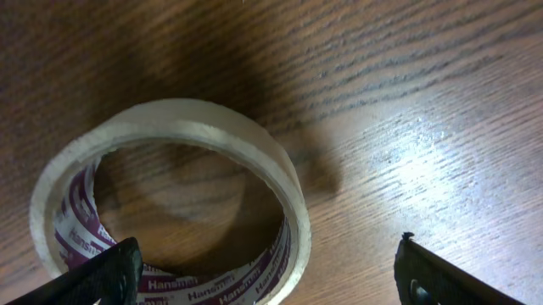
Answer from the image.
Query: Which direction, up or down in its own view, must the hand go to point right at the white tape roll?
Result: Up from the camera's view.
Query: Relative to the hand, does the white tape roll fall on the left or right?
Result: The answer is left.
